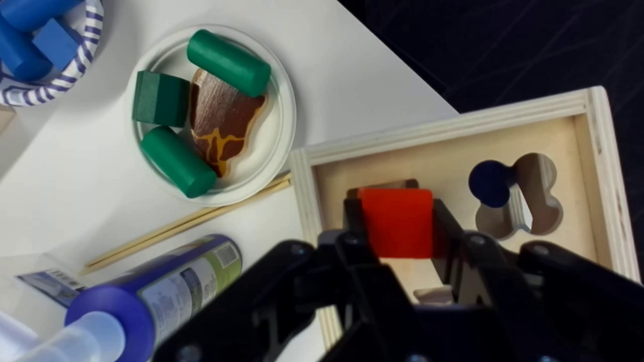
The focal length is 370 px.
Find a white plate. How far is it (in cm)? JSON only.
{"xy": [255, 166], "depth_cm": 31.4}
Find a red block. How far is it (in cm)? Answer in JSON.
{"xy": [396, 207], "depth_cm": 15.8}
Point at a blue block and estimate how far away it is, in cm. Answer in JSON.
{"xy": [57, 40], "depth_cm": 31.8}
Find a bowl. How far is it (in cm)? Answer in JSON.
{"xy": [23, 93], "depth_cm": 30.4}
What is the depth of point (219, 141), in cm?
30.9
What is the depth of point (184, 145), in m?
0.306
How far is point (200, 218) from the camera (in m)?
0.328
